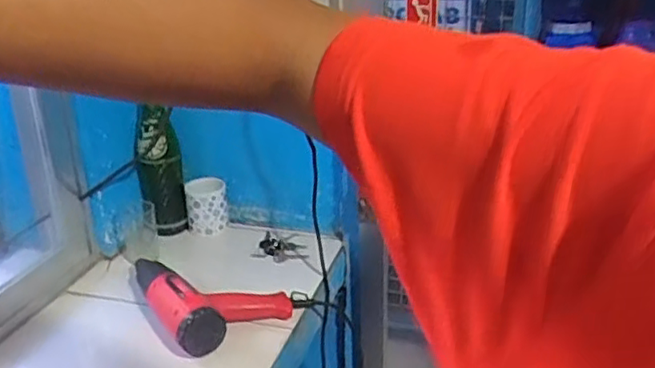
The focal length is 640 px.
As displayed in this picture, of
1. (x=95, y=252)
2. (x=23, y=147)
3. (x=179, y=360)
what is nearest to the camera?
(x=179, y=360)

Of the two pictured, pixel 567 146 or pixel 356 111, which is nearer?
pixel 567 146

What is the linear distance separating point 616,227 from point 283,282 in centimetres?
108.3

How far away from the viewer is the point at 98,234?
122.8 cm

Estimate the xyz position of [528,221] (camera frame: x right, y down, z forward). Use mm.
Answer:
(80, 15, 256)

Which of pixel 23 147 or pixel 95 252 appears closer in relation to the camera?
pixel 23 147

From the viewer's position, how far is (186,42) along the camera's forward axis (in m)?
0.274

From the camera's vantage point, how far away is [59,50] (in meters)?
0.249

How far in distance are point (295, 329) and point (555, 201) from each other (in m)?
0.821

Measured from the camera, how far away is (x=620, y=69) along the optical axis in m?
0.241

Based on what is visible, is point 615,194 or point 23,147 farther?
point 23,147

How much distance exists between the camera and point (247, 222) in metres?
1.423

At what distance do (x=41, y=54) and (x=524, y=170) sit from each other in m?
0.191

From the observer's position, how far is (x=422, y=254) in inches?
11.10

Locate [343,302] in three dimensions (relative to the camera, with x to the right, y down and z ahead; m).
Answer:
(0.035, 0.252, 1.365)

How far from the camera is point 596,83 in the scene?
0.242m

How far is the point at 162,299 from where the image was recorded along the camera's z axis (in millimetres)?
973

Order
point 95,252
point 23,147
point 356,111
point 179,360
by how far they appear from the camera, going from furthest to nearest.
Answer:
point 95,252 → point 23,147 → point 179,360 → point 356,111

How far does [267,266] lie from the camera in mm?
1262

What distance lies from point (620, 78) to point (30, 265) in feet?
4.162

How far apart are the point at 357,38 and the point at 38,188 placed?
3.422 ft

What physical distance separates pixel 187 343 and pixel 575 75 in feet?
2.586

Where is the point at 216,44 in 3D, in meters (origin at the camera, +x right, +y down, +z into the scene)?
(-0.048, -0.061, 0.280)
